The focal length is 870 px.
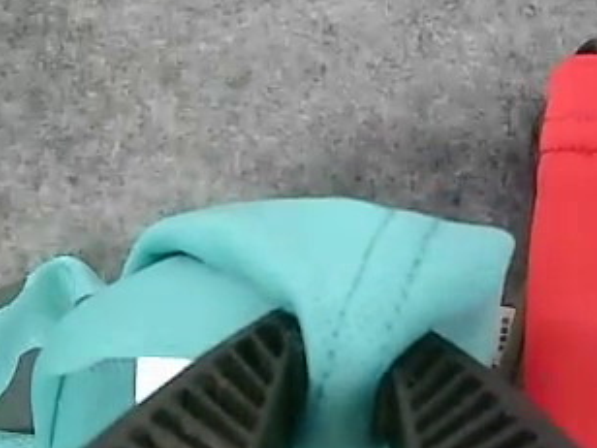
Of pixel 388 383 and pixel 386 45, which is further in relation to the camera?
pixel 386 45

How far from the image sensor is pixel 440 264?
0.130 metres

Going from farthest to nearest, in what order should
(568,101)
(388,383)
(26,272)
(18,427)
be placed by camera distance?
(26,272) > (18,427) > (568,101) > (388,383)

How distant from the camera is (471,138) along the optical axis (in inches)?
9.20

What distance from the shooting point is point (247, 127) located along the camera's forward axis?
9.31 inches

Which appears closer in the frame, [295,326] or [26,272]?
[295,326]

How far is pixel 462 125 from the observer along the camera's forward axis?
23.5 centimetres

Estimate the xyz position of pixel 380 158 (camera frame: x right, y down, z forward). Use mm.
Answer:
(22, -18, 233)

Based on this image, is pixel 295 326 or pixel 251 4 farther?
pixel 251 4

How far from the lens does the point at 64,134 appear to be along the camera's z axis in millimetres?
237

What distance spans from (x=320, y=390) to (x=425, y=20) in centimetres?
14.5

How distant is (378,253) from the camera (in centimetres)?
13.0

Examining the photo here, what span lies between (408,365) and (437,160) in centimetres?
11.9

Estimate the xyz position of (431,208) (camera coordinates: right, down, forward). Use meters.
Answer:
(0.035, -0.004, 0.230)

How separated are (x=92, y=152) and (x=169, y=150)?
0.77 inches

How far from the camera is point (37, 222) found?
233 millimetres

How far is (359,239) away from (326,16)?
126 millimetres

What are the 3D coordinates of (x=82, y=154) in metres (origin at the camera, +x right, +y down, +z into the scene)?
(-0.056, -0.018, 0.236)

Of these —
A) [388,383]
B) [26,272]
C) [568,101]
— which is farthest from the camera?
[26,272]

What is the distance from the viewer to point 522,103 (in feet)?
0.773

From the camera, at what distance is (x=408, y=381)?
0.387ft

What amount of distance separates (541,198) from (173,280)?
0.073 metres

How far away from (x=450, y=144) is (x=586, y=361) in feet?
0.288
